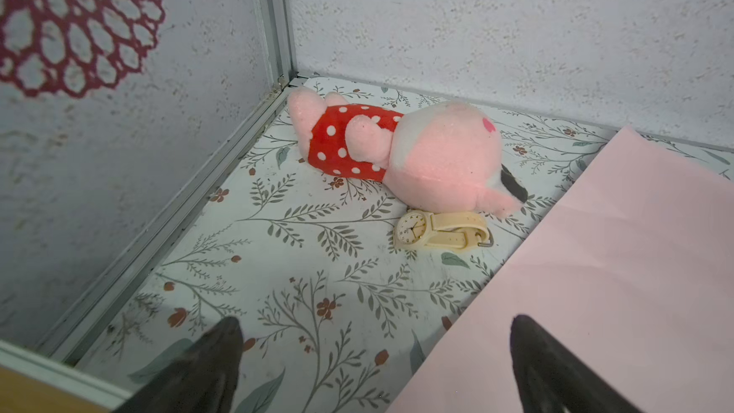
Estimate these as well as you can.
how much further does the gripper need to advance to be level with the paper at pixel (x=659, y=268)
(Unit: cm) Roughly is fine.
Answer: 11 centimeters
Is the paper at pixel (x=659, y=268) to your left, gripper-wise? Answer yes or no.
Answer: No
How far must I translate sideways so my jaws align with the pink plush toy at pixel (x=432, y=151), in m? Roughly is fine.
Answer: Right 0.04 meters
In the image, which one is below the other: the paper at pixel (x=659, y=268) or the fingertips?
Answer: The fingertips
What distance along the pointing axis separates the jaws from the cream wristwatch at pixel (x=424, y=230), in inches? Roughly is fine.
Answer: 5 inches
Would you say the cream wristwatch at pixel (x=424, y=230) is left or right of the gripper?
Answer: Right
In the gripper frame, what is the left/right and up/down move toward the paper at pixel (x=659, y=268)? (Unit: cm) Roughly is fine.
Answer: Right 24 centimeters and down 9 centimeters
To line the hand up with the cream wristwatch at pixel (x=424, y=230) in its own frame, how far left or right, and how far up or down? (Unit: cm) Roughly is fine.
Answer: Right 4 centimeters and down 5 centimeters
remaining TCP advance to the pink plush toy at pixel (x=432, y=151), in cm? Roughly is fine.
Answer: 12 centimeters
